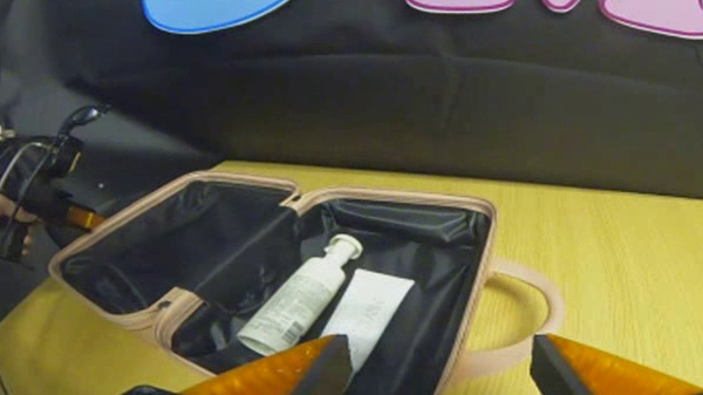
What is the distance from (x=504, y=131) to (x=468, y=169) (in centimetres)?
9.2

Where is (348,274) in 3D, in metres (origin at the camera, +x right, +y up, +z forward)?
(-0.005, -0.092, 0.370)

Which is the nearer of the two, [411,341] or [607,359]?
[607,359]

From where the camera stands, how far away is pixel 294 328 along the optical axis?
0.283 metres

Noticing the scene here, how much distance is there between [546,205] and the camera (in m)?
0.438

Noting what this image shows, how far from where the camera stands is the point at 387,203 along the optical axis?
1.408 feet

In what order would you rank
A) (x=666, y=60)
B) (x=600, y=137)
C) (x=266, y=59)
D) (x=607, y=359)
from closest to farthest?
(x=607, y=359) < (x=666, y=60) < (x=600, y=137) < (x=266, y=59)

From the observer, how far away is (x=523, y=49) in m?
0.349

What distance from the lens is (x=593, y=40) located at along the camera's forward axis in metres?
0.301

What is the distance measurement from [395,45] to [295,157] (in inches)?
11.44

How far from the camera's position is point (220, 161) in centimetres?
72.6

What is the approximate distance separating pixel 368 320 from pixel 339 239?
0.126 metres

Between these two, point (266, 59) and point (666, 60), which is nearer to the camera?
point (666, 60)

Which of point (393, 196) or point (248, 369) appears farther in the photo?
point (393, 196)

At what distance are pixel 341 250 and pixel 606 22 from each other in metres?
0.436

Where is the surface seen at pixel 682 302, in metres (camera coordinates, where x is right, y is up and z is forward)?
(0.351, -0.126, 0.236)

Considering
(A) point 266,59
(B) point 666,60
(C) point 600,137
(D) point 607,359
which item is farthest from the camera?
(A) point 266,59

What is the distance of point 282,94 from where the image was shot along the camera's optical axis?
519 millimetres

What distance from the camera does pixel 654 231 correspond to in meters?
0.346

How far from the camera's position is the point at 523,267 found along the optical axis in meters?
0.307

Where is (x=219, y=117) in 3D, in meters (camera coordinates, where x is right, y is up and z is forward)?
(-0.254, 0.169, 0.610)

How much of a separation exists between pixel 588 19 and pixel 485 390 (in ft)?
1.475

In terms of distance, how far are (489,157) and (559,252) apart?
19.2 centimetres
